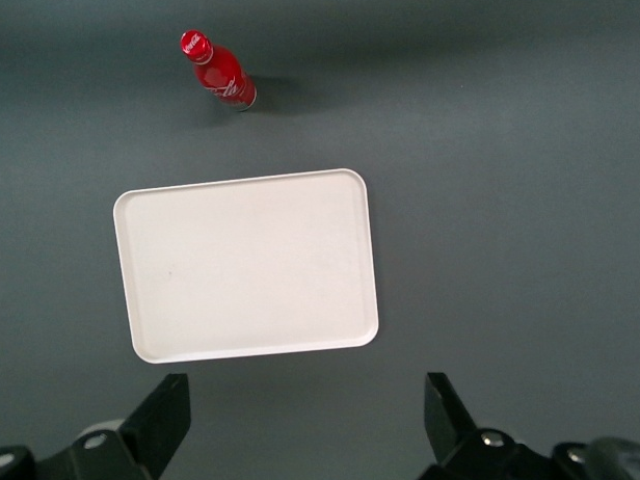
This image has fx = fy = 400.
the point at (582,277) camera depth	59.4 cm
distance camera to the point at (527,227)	59.1 cm
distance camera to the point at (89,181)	61.0 cm
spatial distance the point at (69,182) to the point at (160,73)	21.6 cm
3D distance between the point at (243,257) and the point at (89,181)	26.0 cm
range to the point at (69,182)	61.1 cm
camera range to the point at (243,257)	60.8 cm
